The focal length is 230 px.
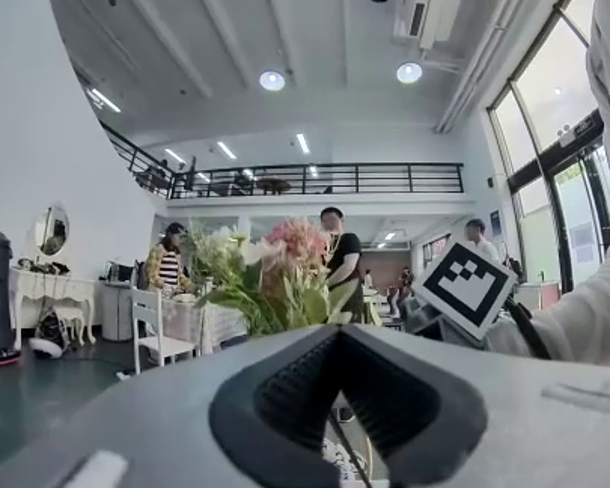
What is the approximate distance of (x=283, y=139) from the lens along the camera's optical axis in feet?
21.738

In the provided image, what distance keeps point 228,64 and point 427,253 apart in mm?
8490

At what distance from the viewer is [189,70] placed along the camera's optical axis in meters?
4.644

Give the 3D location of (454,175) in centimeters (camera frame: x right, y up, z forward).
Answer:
(350.4, 155.5, 450.4)

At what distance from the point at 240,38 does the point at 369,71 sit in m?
3.200

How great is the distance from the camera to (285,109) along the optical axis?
5.355 m

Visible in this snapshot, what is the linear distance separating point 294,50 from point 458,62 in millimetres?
3702

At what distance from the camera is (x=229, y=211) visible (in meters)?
5.160

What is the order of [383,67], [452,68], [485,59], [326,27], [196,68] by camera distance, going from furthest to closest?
[196,68], [383,67], [326,27], [452,68], [485,59]

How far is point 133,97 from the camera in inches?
215.98

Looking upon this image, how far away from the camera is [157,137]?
622.7 centimetres

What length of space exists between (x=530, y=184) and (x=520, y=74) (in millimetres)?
1996

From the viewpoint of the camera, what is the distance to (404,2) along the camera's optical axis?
7.095ft

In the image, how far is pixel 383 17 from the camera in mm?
2963

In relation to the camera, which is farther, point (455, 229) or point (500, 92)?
point (455, 229)

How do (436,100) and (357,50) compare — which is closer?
(357,50)

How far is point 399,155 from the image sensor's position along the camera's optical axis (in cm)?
484.8

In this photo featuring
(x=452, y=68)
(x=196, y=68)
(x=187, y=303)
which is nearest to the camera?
(x=187, y=303)

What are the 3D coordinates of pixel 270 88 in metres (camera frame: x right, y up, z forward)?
(-0.793, 3.158, 4.019)

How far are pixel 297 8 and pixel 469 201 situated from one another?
18.170 ft

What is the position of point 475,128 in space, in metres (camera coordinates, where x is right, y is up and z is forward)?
(3.587, 2.380, 3.623)

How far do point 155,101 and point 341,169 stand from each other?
6274 mm

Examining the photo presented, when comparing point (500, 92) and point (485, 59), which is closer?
point (485, 59)
